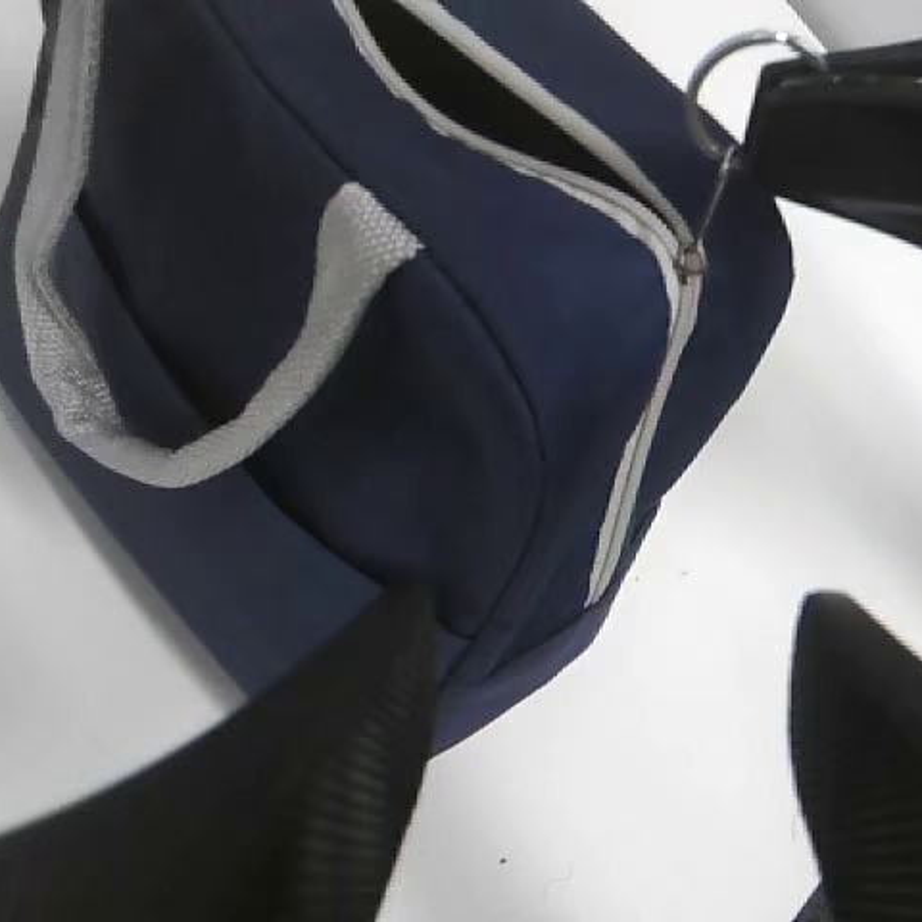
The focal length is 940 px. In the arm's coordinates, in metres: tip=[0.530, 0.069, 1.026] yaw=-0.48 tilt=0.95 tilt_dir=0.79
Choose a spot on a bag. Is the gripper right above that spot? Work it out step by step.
Bag: pixel (360, 308)
Where the gripper would land: (323, 860)
Error right in the picture ≈ -0.036 m (measured parallel to the ground, though from here the point appears right of the landing spot)
Error up in the picture ≈ 0.084 m
Picture right, in the arm's axes = (cos(yaw), sin(yaw)) = (cos(-0.48), sin(-0.48)) = (0.887, -0.462)
Picture up, in the arm's axes = (-sin(yaw), cos(yaw)) = (0.462, 0.887)
Move = error right * picture right + error up * picture up = -0.036 * (0.887, -0.462) + 0.084 * (0.462, 0.887) = (0.007, 0.091) m
Target = tip + move = (0.530, 0.069) + (0.007, 0.091) = (0.537, 0.160) m
Distance to move = sqrt(0.007^2 + 0.091^2) = 0.091 m
Lined up (within 0.02 m)? 0.091 >= 0.02, so no
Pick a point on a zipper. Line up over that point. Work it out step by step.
Zipper: pixel (654, 221)
Where the gripper would land: (323, 860)
Error right in the picture ≈ 0.019 m
Error up in the picture ≈ 0.108 m
Picture right, in the arm's axes = (cos(yaw), sin(yaw)) = (cos(-0.48), sin(-0.48)) = (0.887, -0.462)
Picture up, in the arm's axes = (-sin(yaw), cos(yaw)) = (0.462, 0.887)
Move = error right * picture right + error up * picture up = 0.019 * (0.887, -0.462) + 0.108 * (0.462, 0.887) = (0.067, 0.087) m
Target = tip + move = (0.530, 0.069) + (0.067, 0.087) = (0.597, 0.156) m
Distance to move = sqrt(0.067^2 + 0.087^2) = 0.110 m
Lined up before moving (within 0.02 m)? 0.110 >= 0.02, so no
